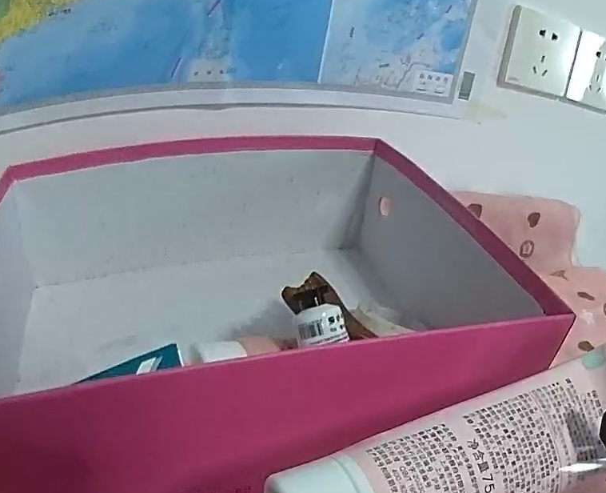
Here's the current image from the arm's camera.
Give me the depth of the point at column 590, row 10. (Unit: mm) approximately 419 mm
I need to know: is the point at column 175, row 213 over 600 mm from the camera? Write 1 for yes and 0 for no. 0
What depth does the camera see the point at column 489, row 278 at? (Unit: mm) approximately 269 mm
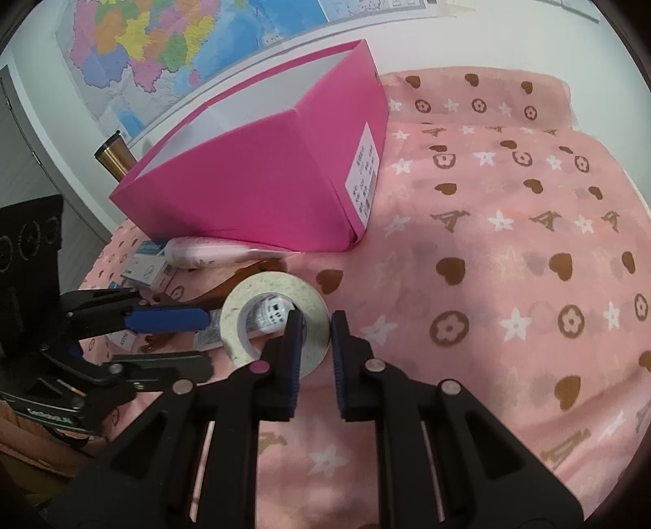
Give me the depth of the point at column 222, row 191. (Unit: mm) approximately 155 mm
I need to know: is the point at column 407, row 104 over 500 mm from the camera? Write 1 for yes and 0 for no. 0
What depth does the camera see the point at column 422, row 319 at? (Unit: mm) approximately 123 mm
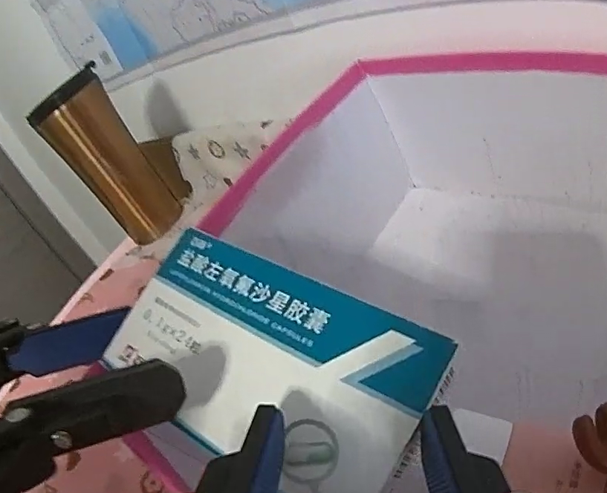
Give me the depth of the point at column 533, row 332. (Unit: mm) approximately 206 mm
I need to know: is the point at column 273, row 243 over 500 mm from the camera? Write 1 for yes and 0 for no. 0
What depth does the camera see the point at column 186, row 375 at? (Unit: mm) approximately 148 mm
